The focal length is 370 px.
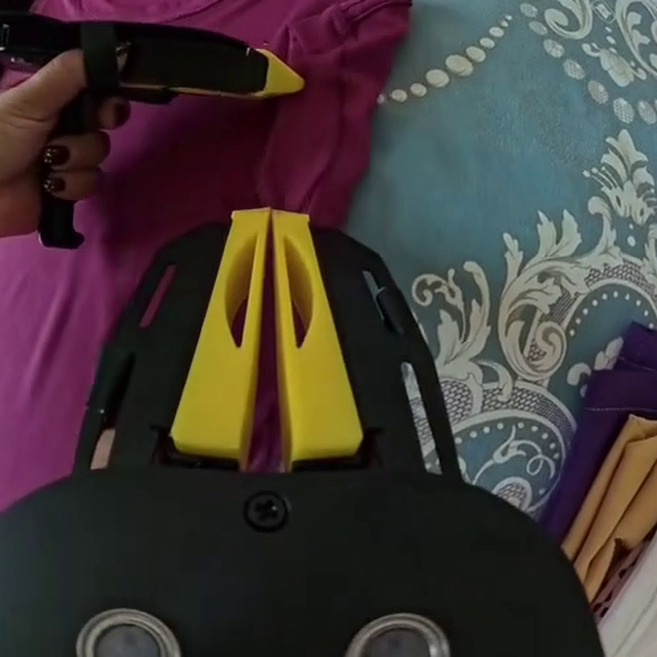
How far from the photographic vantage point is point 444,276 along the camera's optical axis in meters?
0.254

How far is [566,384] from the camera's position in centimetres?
24.4

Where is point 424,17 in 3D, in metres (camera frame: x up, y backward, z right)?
(0.280, -0.266, 0.106)

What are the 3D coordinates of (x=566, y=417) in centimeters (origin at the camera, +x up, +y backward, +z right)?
(-7.1, -24.3, 16.8)

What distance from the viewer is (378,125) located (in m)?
0.265

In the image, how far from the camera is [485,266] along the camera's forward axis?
0.825 ft

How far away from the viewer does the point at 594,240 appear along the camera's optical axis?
0.244 meters

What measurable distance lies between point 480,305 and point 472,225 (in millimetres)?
56

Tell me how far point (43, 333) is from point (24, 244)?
9.6cm

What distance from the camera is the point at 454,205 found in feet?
0.840

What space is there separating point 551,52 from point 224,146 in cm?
32.1

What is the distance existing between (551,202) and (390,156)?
0.427 feet

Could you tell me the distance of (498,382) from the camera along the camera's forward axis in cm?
24.7

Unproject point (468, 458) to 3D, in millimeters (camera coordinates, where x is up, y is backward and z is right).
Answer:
(-90, -245, 95)

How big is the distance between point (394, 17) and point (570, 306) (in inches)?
11.14

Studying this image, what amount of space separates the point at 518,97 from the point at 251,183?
24.0 centimetres

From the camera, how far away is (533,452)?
24.3 centimetres

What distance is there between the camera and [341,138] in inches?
10.14
